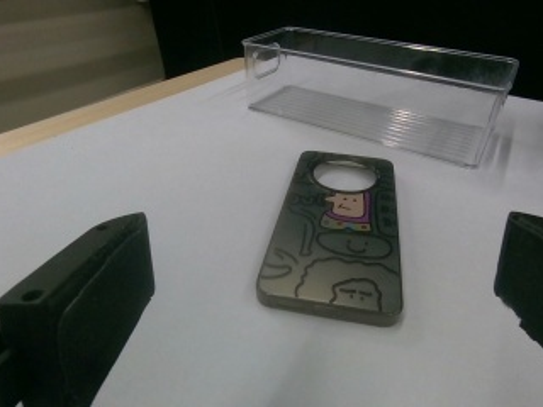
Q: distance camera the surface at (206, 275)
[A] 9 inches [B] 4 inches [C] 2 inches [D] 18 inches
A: A
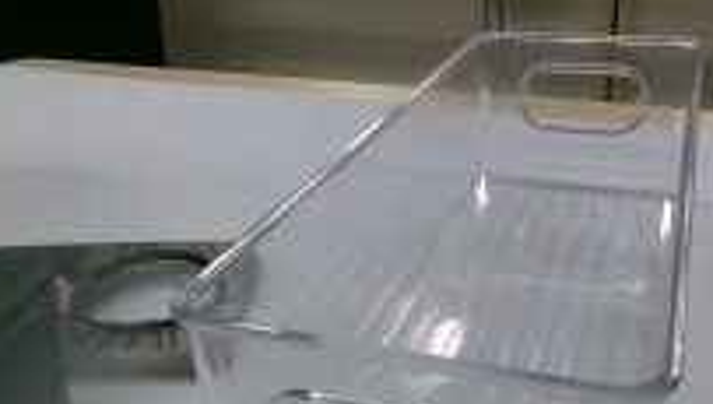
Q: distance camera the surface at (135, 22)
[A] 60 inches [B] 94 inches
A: A
